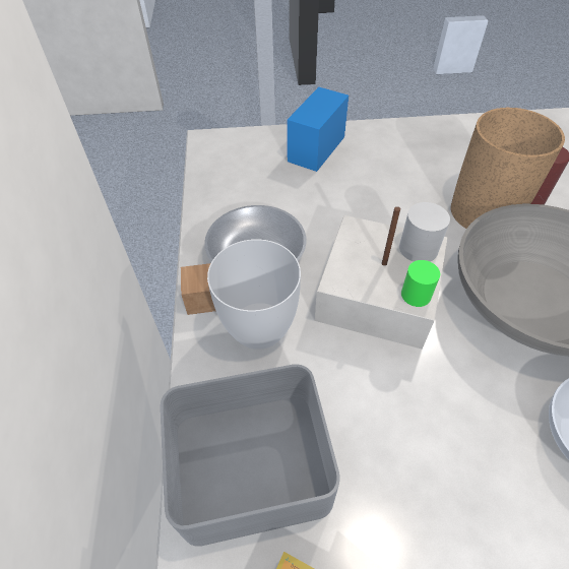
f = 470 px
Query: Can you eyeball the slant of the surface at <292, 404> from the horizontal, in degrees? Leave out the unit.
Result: 0
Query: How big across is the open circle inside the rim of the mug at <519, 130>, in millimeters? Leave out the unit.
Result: 78
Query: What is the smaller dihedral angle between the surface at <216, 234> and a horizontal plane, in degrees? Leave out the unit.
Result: 44
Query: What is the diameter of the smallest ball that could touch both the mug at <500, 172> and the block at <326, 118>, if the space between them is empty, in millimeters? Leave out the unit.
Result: 163
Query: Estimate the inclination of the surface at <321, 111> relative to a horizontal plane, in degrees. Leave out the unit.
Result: 0
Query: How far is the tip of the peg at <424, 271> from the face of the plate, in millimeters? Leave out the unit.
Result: 32
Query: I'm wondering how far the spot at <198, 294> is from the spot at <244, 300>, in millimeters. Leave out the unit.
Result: 46
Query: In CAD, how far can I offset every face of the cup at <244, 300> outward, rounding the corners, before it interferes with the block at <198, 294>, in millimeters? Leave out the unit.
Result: 7
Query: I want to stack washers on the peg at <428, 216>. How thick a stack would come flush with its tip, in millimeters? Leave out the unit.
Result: 42
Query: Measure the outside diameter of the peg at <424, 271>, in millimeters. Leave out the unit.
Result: 26
